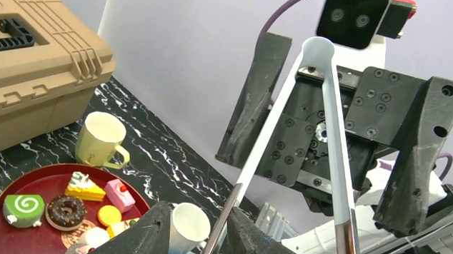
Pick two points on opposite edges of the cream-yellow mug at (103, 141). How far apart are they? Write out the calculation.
Physical size ≈ 10.9 cm
Opposite edges: (101, 165), (107, 114)
Size in the image = √((107 − 101)² + (165 − 114)²) = 51 px
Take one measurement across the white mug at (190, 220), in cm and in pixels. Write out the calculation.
Physical size ≈ 9.8 cm
Opposite edges: (188, 251), (192, 203)
Size in the image = √((192 − 188)² + (251 − 203)²) = 48 px
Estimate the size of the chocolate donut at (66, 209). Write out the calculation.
Physical size ≈ 6.5 cm
Opposite edges: (48, 204), (82, 221)
Size in the image = √((82 − 48)² + (221 − 204)²) = 38 px
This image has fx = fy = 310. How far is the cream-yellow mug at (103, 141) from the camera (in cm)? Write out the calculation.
Distance = focal length × physical size / size in the image = 310 × 10.9 / 51 = 66.3 cm
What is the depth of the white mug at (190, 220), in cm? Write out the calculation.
Distance = focal length × physical size / size in the image = 310 × 9.8 / 48 = 63.3 cm
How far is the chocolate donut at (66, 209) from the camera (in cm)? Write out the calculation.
Distance = focal length × physical size / size in the image = 310 × 6.5 / 38 = 53.0 cm
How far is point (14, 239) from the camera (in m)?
0.507
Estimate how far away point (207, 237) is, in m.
0.626
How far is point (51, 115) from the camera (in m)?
0.615
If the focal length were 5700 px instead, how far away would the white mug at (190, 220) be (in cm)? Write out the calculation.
Distance = focal length × physical size / size in the image = 5700 × 9.8 / 48 = 1163.8 cm
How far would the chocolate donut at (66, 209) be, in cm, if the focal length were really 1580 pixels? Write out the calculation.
Distance = focal length × physical size / size in the image = 1580 × 6.5 / 38 = 270.3 cm
